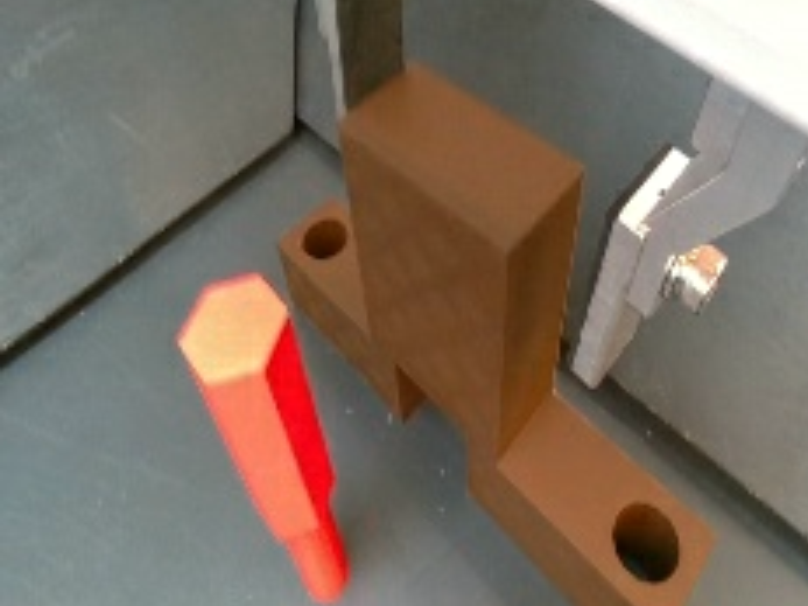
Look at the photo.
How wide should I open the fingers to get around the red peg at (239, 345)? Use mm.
20

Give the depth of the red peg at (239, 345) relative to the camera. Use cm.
11.1

